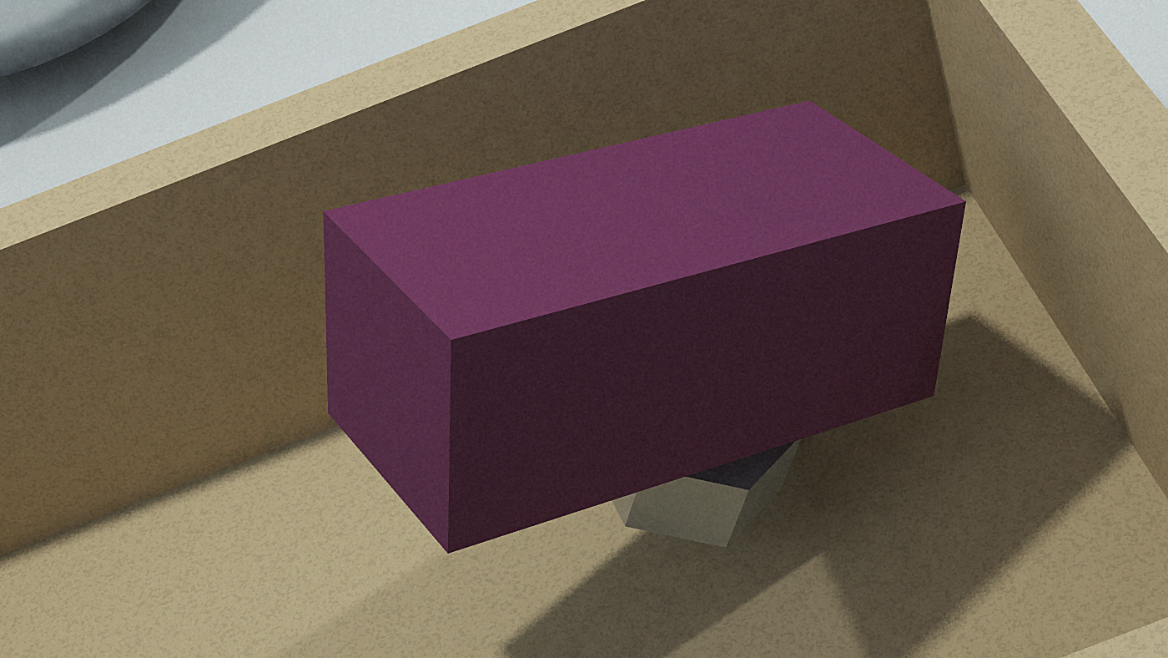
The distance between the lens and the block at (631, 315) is 12.0 in.
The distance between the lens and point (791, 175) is 13.3 in.
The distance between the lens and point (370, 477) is 16.2 in.
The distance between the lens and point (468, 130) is 15.2 in.
